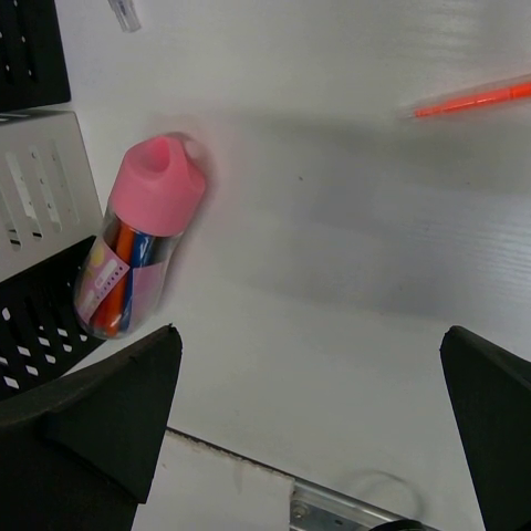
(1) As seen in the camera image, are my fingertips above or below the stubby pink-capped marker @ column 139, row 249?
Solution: below
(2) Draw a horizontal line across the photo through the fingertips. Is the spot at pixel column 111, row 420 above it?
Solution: no
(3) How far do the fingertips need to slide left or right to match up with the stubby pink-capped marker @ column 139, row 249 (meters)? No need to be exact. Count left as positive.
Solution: +0.09
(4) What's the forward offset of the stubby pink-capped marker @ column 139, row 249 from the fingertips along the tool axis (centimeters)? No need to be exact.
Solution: 8
